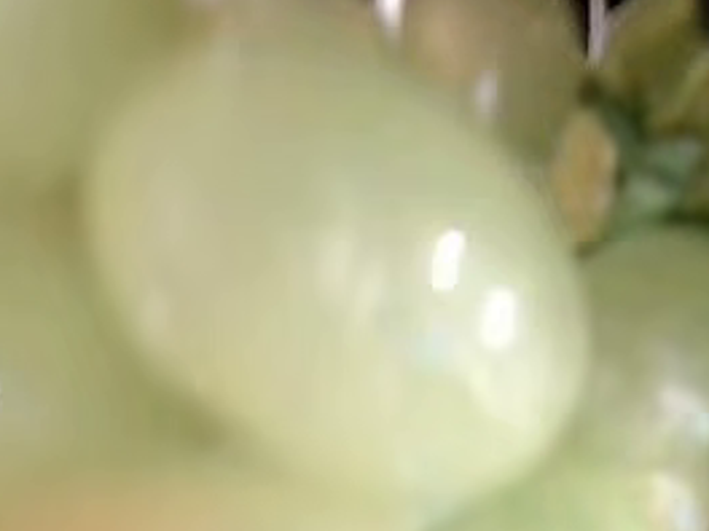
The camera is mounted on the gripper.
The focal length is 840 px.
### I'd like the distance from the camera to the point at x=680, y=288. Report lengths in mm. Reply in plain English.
The z-distance from the camera to the point at x=680, y=288 is 72 millimetres.

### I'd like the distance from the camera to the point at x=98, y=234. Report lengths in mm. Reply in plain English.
The z-distance from the camera to the point at x=98, y=234 is 71 millimetres.

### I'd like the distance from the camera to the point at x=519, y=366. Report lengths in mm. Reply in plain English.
The z-distance from the camera to the point at x=519, y=366 is 64 millimetres.

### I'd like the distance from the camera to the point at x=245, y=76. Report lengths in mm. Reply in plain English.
The z-distance from the camera to the point at x=245, y=76 is 69 millimetres.

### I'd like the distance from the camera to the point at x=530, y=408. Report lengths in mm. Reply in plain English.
The z-distance from the camera to the point at x=530, y=408 is 65 millimetres.

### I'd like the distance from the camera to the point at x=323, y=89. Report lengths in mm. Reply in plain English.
The z-distance from the camera to the point at x=323, y=89 is 68 millimetres.

